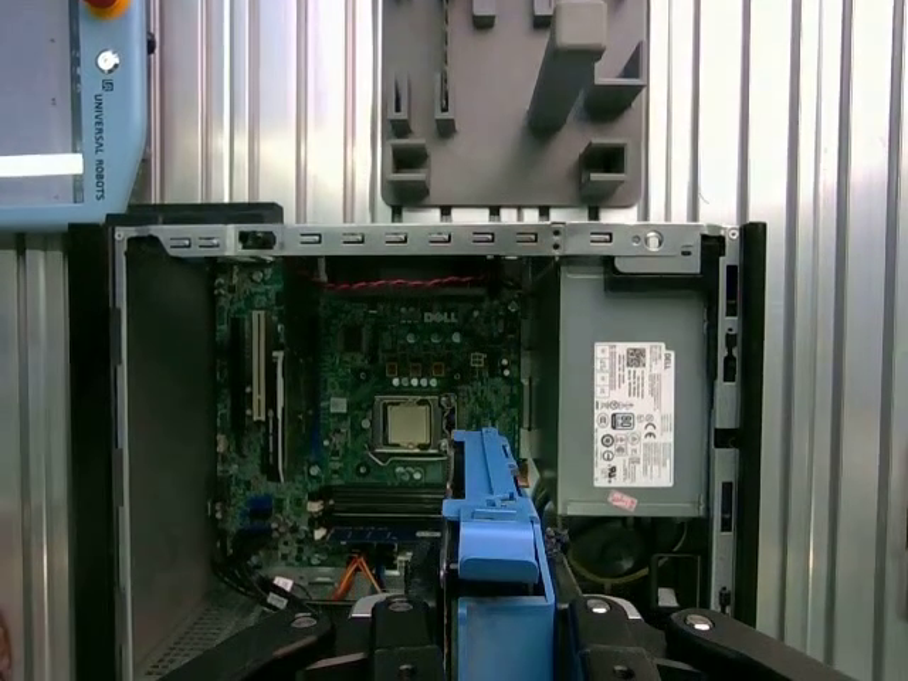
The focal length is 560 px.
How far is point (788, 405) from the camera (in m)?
0.450
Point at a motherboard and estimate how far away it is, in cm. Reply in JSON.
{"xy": [348, 382], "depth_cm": 44.5}
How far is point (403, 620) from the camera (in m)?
0.104
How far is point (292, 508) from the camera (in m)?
0.448
